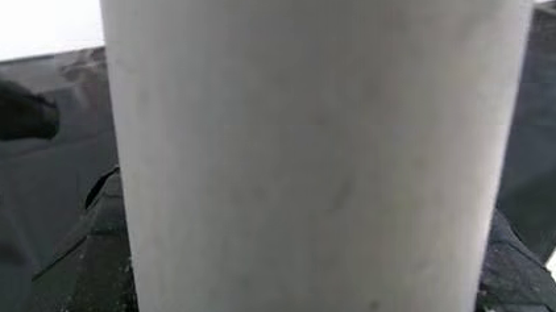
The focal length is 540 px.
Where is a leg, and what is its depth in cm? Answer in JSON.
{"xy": [315, 104], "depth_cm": 4.4}
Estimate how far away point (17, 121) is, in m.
0.244
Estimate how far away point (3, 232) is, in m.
0.317
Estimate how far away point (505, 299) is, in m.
0.063
